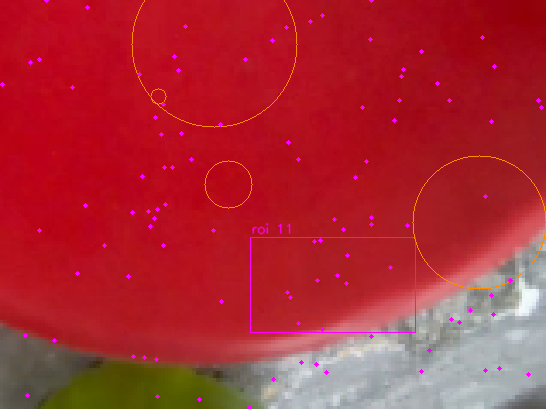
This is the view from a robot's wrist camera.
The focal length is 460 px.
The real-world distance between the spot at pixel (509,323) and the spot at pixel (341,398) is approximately 47 mm.
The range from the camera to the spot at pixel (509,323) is 141 mm.
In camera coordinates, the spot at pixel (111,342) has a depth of 43 mm.
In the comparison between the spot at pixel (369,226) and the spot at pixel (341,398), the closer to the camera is the spot at pixel (369,226).
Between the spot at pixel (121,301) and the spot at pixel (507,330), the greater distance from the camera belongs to the spot at pixel (507,330).
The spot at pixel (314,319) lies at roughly 52 mm from the camera.
